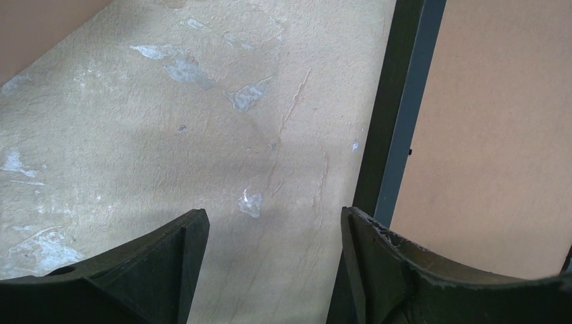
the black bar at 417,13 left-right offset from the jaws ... Right: 8.6 cm
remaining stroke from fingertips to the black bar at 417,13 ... 10.5 cm
